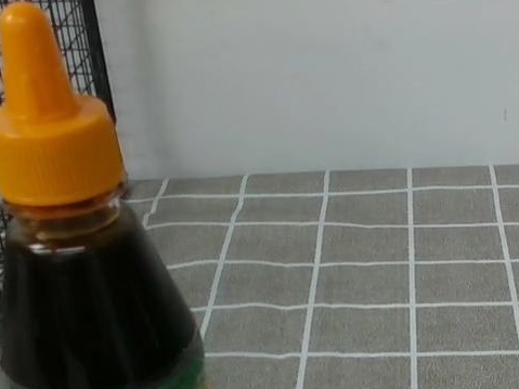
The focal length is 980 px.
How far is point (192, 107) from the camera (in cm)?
58.1
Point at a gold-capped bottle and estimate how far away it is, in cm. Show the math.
Location: (103, 364)
Endpoints: (1, 321), (174, 287)
Span in the image = sqrt((174 - 1)**2 + (321 - 287)**2) = 176 px
Actual span ~ 4.7 cm
Depth = focal length * actual span / span in the image = 980 * 4.7 / 176 = 26.2 cm
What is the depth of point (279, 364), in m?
0.434
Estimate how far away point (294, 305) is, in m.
0.476
